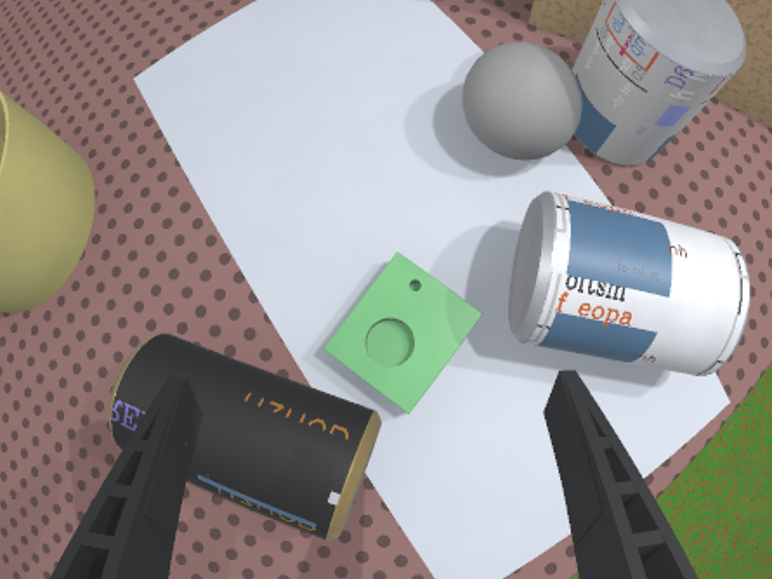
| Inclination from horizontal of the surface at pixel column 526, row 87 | 23° |
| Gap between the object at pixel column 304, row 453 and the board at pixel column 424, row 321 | 1.0 cm |
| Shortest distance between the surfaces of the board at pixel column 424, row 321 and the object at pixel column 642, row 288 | 1.4 cm |
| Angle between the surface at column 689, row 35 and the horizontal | 0° |
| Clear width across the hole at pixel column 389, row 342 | 2.5 cm |
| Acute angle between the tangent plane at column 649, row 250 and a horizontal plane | 12° |
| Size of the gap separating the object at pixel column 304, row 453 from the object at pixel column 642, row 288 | 7.5 cm |
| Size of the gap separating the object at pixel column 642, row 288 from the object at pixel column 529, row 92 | 2.6 cm |
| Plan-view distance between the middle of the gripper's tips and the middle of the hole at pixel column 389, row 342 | 2.6 cm |
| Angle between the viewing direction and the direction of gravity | 12° |
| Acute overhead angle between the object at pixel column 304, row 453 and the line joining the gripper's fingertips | 20° |
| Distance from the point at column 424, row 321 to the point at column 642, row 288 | 10.7 cm |
